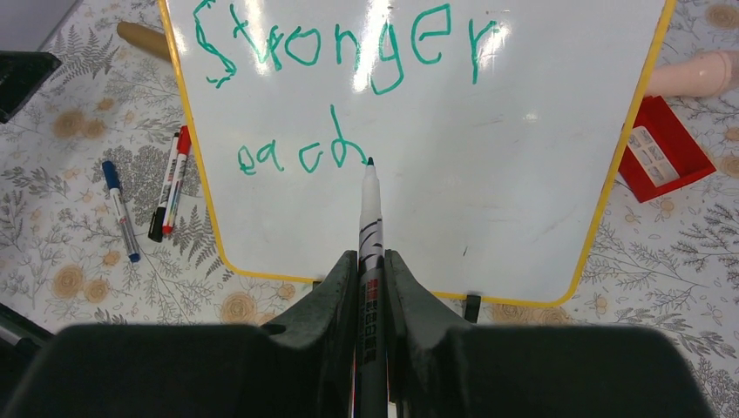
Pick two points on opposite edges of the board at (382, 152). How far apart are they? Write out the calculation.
Physical span: about 34.6 cm
Edge pixels: (194, 152), (621, 152)
Apparent span = 621 - 194 = 427 px
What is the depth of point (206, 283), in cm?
42.3
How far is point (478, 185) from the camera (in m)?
0.301
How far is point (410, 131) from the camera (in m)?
0.294
